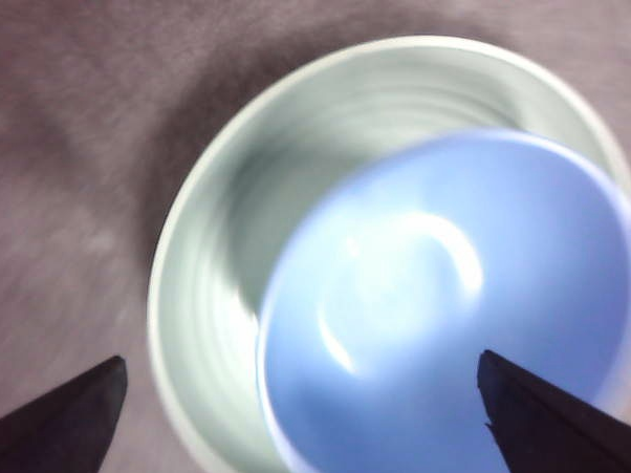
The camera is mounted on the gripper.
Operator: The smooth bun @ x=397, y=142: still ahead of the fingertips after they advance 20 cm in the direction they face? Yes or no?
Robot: No smooth bun in view, so I can't say.
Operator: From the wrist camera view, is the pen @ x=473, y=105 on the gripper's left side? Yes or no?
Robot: I don't see a pen.
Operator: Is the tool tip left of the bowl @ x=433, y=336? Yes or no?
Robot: yes
